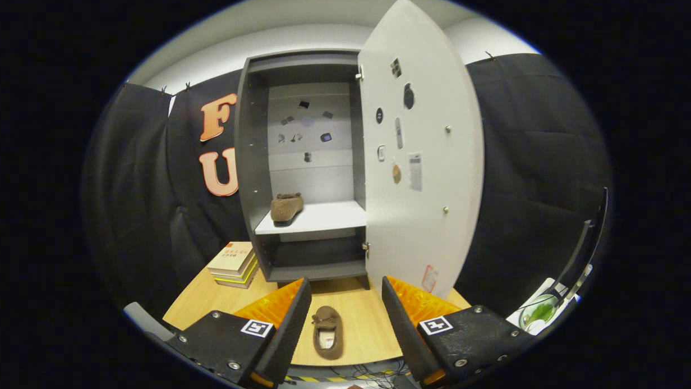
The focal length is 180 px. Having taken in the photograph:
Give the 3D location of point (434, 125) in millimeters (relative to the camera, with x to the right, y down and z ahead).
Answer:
(105, -96, 186)

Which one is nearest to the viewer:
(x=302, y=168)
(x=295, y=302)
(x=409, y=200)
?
(x=295, y=302)

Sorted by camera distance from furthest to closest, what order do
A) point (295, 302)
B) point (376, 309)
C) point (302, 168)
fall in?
1. point (302, 168)
2. point (376, 309)
3. point (295, 302)

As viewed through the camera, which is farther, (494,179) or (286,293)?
(494,179)

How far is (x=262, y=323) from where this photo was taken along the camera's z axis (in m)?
0.06

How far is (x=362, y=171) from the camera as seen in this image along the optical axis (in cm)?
59.4

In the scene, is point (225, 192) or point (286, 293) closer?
point (286, 293)

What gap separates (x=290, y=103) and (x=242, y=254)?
2.462 feet

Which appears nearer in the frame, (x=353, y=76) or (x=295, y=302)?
(x=295, y=302)

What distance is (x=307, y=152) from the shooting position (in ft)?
2.31

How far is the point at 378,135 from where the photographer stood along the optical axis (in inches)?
14.30

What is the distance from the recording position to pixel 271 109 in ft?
2.09

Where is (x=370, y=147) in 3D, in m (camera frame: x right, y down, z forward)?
(0.059, -0.127, 0.421)

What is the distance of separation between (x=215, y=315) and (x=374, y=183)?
0.40 metres

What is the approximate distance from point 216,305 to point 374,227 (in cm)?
67.7

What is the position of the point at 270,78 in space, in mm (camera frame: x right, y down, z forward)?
(-271, -491, 498)

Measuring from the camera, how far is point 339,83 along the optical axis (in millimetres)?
644

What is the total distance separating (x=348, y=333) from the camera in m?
0.38

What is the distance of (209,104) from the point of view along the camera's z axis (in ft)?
2.39

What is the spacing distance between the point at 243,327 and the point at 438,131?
0.844ft

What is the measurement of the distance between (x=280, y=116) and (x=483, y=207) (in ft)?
3.86

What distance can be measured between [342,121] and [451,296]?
0.86 metres

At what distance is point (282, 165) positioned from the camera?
2.302 ft
